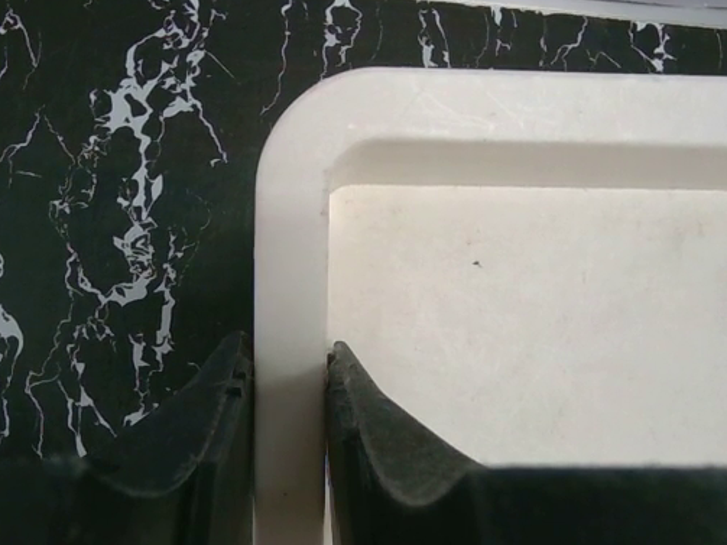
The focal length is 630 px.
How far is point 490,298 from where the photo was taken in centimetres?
16.2

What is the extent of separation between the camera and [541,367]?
0.164m

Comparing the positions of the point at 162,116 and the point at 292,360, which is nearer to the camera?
the point at 292,360

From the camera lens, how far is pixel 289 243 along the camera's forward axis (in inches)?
4.92

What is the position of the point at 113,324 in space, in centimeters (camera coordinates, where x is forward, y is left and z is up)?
(37.5, 15.6, -3.2)

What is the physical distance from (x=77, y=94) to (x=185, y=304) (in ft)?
0.498

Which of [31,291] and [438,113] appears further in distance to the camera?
[31,291]

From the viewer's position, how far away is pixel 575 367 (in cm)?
16.5

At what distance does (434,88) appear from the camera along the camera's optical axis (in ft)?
0.414

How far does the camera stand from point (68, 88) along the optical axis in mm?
382

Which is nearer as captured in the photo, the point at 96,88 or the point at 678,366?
the point at 678,366

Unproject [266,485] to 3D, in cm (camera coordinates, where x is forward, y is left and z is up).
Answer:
(12.7, 2.0, -4.4)

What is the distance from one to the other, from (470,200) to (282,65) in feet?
0.924

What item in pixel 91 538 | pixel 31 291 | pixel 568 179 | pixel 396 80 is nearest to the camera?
pixel 91 538

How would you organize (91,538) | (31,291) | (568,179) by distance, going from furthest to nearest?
1. (31,291)
2. (568,179)
3. (91,538)

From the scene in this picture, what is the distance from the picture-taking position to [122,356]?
0.375 m

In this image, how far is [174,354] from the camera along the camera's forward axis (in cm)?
38.0

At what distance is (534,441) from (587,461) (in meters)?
0.015

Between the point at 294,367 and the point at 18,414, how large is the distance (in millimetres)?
315

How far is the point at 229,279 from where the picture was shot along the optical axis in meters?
0.389

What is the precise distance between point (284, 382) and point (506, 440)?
0.067 metres

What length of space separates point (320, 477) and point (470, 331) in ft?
0.182

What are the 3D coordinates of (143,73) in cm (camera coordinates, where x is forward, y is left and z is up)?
(39.1, 14.2, 12.9)
